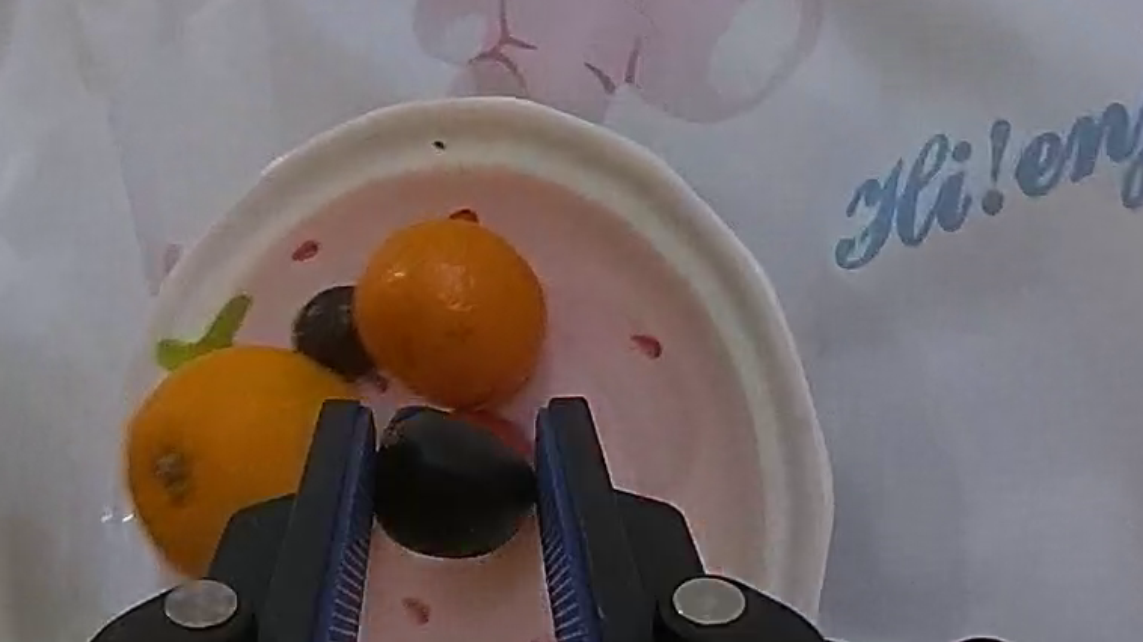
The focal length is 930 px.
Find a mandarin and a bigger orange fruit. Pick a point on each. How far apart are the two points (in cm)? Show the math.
Mandarin: at (450, 311), depth ≈ 19.5 cm
Bigger orange fruit: at (229, 449), depth ≈ 19.6 cm
Offset in the image plane ≈ 5.8 cm
Depth offset = 19.6 − 19.5 = 0.1 cm
Straight-line distance = √(offset in the image plane² + depth offset²) = √(5.8² + 0.1²) = 5.8 cm
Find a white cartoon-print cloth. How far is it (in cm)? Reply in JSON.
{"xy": [1018, 33], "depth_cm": 15.4}
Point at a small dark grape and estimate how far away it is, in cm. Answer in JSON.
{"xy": [450, 483], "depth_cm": 12.5}
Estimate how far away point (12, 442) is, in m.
0.286
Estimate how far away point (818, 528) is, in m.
0.146
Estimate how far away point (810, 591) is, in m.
0.143
